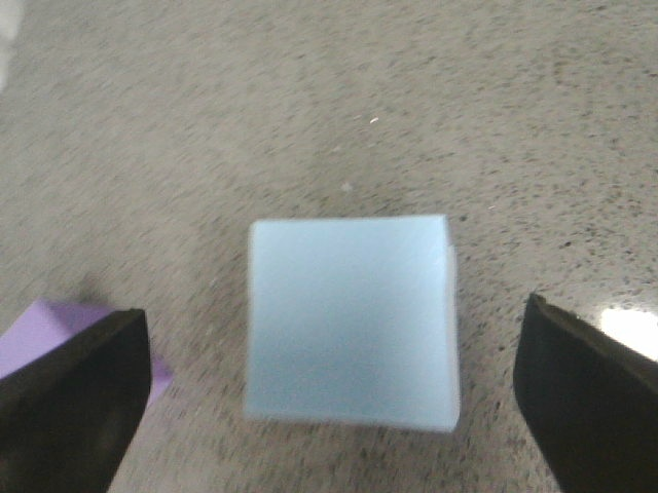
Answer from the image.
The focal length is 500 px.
> Is it the point at (503, 328) or the point at (85, 154) that's farther from the camera?
point at (85, 154)
> What distance is the point at (64, 412) from the camera at (inches)? Just the number.
2.8
> Q: distance between the point at (64, 412) and the point at (503, 328) (inches)? Just the number.
8.4
